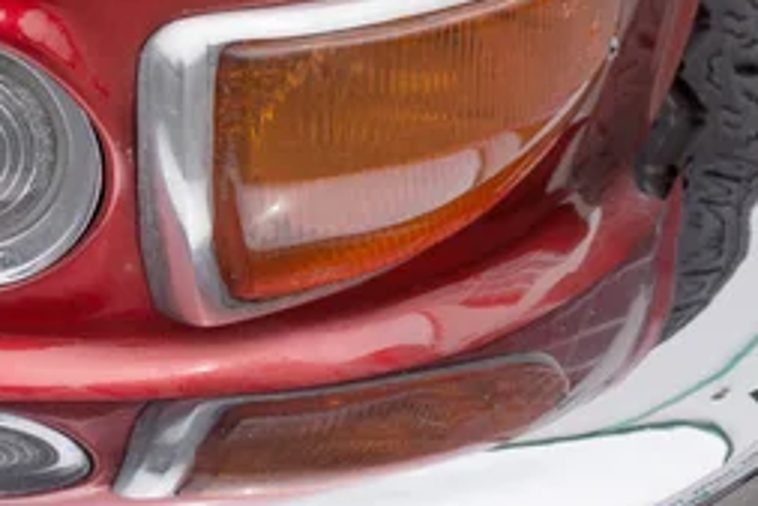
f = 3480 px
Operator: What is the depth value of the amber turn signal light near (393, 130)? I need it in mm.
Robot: 1053 millimeters
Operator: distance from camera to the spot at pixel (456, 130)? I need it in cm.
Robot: 106.7 centimeters
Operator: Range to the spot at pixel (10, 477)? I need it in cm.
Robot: 101.5 centimeters
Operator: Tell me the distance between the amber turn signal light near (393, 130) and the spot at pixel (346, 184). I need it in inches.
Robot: 0.9 inches
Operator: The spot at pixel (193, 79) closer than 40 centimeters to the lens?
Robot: no
